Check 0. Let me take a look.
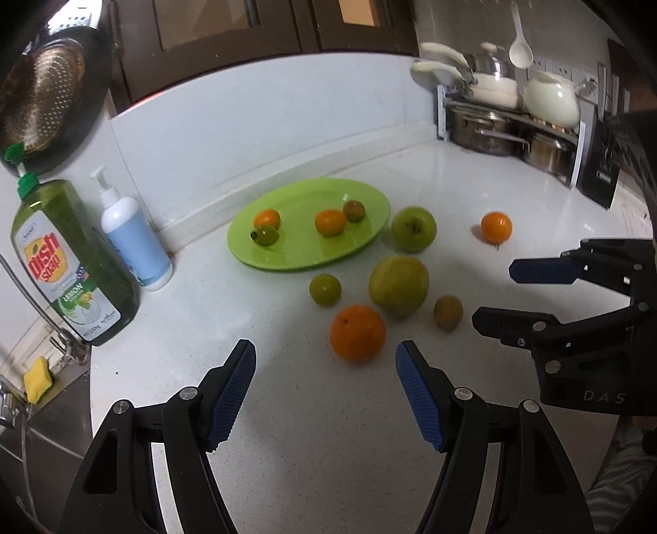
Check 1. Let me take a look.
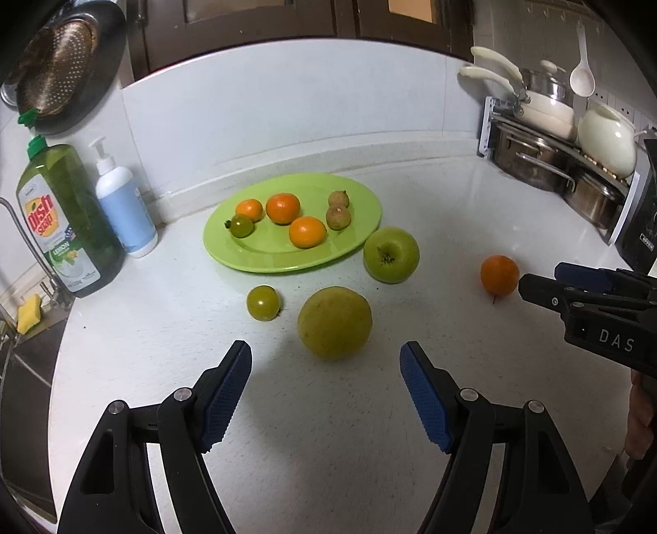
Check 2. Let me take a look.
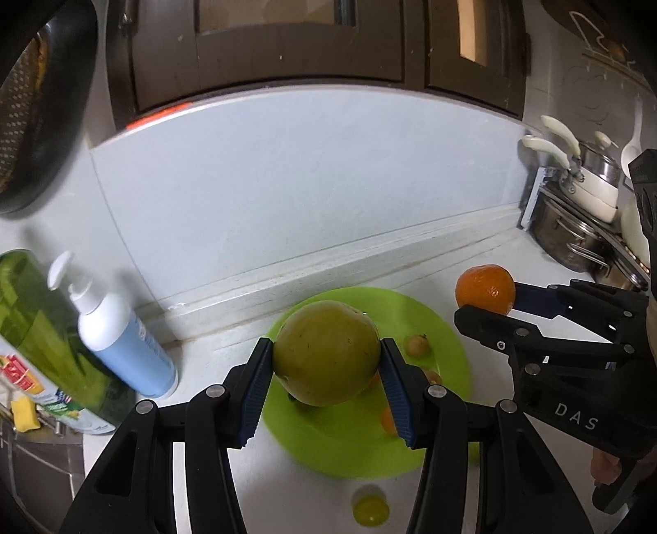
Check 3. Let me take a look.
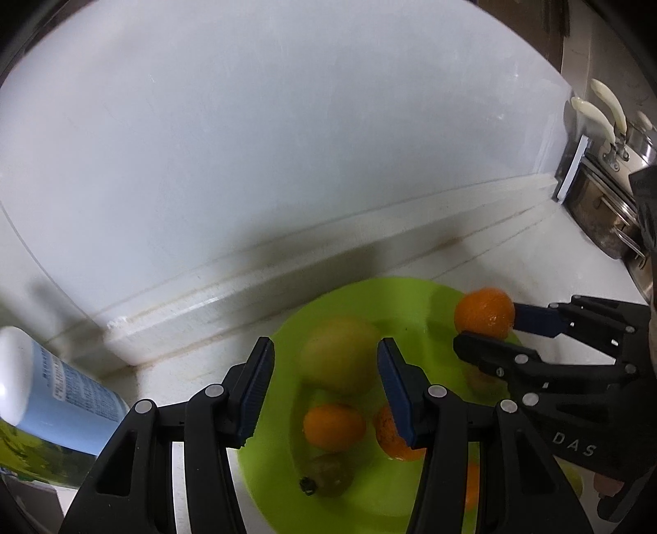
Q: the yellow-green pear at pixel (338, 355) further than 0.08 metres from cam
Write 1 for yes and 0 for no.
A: 1
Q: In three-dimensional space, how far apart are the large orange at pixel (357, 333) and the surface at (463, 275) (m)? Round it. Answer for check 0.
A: 0.14
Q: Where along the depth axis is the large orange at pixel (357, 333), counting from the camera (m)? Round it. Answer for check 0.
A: 0.17
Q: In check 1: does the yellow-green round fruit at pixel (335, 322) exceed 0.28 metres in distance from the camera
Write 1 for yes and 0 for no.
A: 0
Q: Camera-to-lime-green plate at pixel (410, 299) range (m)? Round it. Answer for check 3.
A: 0.19
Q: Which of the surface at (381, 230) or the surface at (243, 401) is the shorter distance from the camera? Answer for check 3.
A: surface at (243, 401)
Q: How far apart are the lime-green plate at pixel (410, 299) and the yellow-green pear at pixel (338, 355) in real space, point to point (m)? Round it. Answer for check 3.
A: 0.08
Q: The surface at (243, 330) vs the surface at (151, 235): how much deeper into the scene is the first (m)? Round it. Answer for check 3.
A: 0.07
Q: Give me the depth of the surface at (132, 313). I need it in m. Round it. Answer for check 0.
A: 0.26
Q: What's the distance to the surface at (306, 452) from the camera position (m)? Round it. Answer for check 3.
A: 0.13
